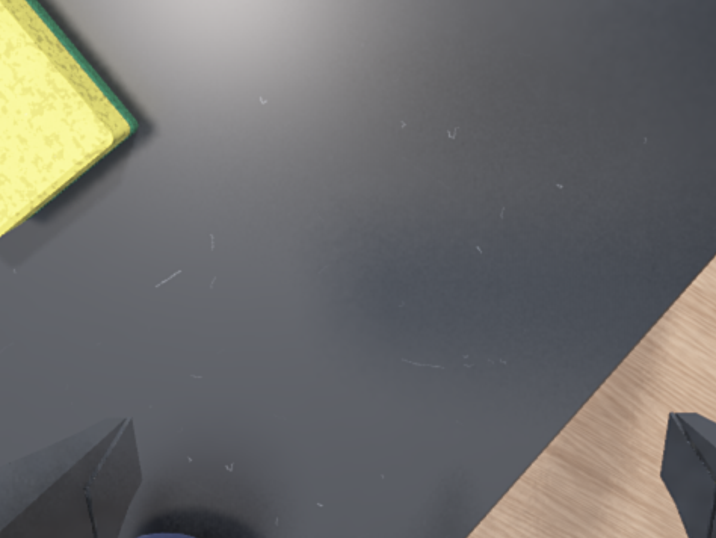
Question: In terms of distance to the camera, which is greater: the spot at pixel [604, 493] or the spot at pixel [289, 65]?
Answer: The spot at pixel [604, 493].

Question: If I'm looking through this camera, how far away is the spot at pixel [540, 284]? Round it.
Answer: 26 centimetres.

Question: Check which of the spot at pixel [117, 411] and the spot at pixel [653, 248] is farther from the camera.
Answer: The spot at pixel [117, 411].

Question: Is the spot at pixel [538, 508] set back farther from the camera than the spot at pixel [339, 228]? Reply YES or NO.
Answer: YES.

